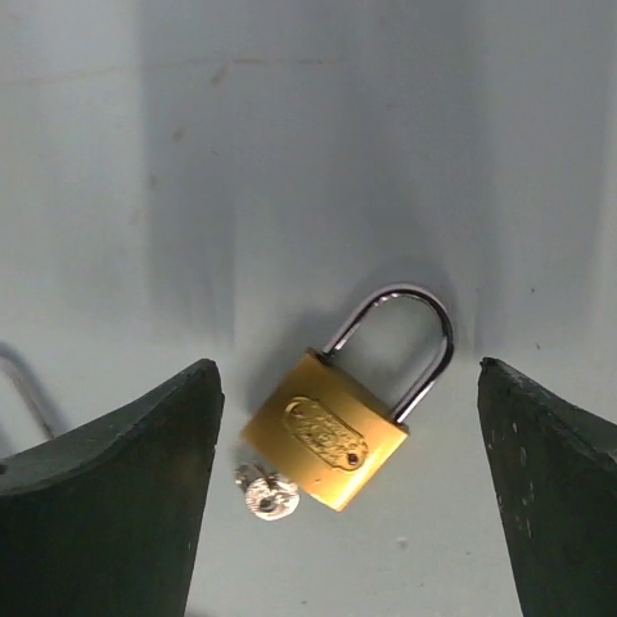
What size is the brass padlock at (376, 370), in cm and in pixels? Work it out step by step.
True size ≈ 6.4 cm
Endpoints: (287, 475), (437, 300)
Apparent size = √((437 - 287)² + (475 - 300)²) = 230 px
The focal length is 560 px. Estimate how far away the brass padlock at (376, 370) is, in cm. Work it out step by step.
Depth = focal length × true size / apparent size = 560 × 6.4 / 230 = 15.6 cm
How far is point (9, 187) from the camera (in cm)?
15.9
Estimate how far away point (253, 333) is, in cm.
16.0
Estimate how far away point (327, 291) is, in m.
0.157
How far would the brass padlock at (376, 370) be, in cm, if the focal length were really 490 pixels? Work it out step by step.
Depth = focal length × true size / apparent size = 490 × 6.4 / 230 = 13.6 cm
